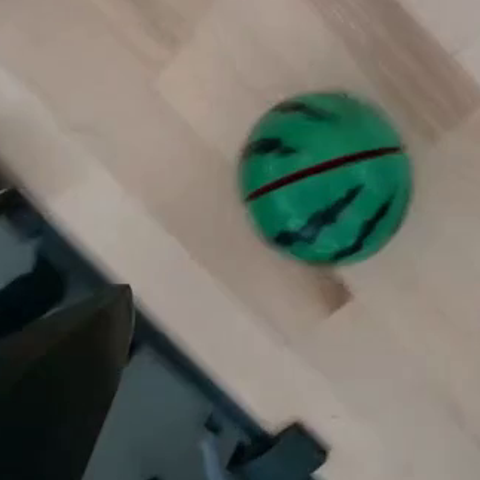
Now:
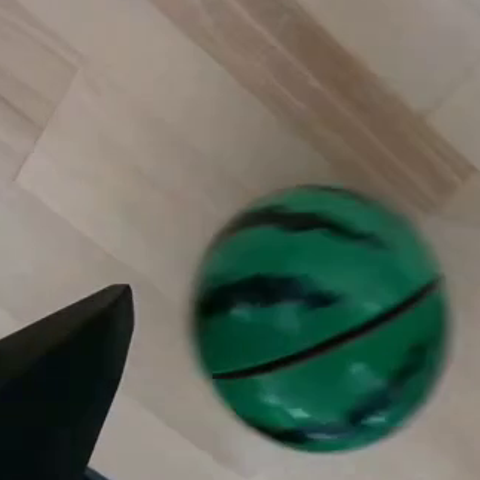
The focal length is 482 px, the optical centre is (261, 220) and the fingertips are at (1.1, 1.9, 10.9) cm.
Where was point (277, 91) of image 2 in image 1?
[348, 29]
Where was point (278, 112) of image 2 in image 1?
[347, 43]
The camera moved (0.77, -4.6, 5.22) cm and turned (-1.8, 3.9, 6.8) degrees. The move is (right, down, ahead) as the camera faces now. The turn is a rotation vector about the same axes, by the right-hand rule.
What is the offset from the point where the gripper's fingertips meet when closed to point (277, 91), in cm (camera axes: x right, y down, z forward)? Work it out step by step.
Same point in image 1: (348, 29)
Lens distortion: small
With the camera's turn undone = (348, 29) rotated by (1.8, -3.9, -6.8) degrees = (291, 6)
Disparity in y = 6 − 91 = -85 px
Pixels from centre = 6 − 220 = -214 px
Depth = (focal length × move down − pixels from centre × move ahead) ÷ disparity = (482 × (-4.6) − (-214) × 5.22) ÷ (-85) = (-2217.2 − (-1117.08)) ÷ (-85) = -1100.12 ÷ (-85) = 12.9 cm
Right of the camera = (x − centre x) × depth ÷ focal length = (277 − 261) × 12.9 ÷ 482 = 0.4 cm
Down from the camera = (y − centre y) × depth ÷ focal length = (91 − 220) × 12.9 ÷ 482 = -3.5 cm
Offset = (right, down, depth) − fingertips = (0.4, -3.5, 12.9) − (1.1, 1.9, 10.9) = (-0.7, -5.4, 2.0) cm
Between the fingers? no
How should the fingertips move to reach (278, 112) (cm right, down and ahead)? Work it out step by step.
Same point in image 1: (347, 43)
Lens distortion: small
With the camera's turn undone = (347, 43) rotated by (1.8, -3.9, -6.8) degrees = (292, 20)
Disparity in y = 20 − 112 = -92 px
Pixels from centre = 20 − 220 = -200 px
Depth = (focal length × move down − pixels from centre × move ahead) ÷ disparity = (482 × (-4.6) − (-200) × 5.22) ÷ (-92) = (-2217.2 − (-1044)) ÷ (-92) = -1173.2 ÷ (-92) = 12.8 cm
Right of the camera = (x − centre x) × depth ÷ focal length = (278 − 261) × 12.8 ÷ 482 = 0.5 cm
Down from the camera = (y − centre y) × depth ÷ focal length = (112 − 220) × 12.8 ÷ 482 = -2.9 cm
Offset = (right, down, depth) − fingertips = (0.5, -2.9, 12.8) − (1.1, 1.9, 10.9) = (-0.6, -4.8, 1.9) cm
Between the fingers? no
